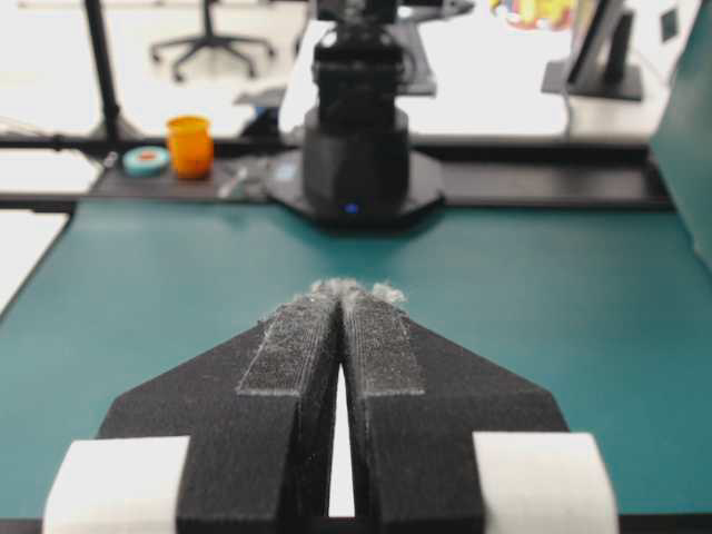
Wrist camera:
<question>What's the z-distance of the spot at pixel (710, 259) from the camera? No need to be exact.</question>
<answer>736 mm</answer>
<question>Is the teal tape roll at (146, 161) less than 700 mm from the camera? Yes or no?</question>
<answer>No</answer>
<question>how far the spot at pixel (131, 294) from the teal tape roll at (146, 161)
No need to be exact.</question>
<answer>314 mm</answer>
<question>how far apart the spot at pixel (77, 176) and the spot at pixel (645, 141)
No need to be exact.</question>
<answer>789 mm</answer>
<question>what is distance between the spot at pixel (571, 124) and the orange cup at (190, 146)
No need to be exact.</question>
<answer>589 mm</answer>
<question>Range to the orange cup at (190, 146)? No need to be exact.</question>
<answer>913 mm</answer>
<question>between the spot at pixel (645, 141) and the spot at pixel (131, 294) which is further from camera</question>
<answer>The spot at pixel (645, 141)</answer>
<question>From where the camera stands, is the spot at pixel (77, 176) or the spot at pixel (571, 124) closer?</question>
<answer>The spot at pixel (77, 176)</answer>
